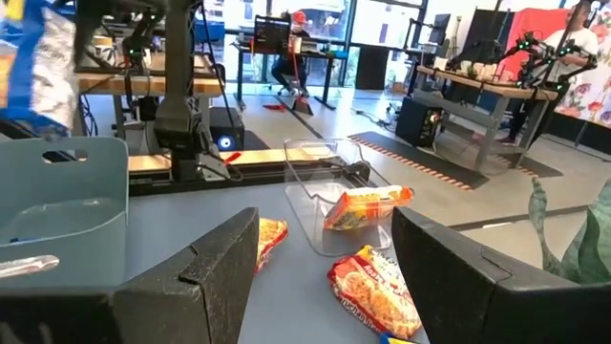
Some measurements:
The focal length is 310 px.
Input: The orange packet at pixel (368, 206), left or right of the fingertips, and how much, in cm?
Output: 8.3 cm right.
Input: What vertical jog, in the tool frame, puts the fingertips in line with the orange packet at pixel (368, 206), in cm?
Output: 15.6 cm down.
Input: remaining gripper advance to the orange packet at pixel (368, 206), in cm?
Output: 31.4 cm.
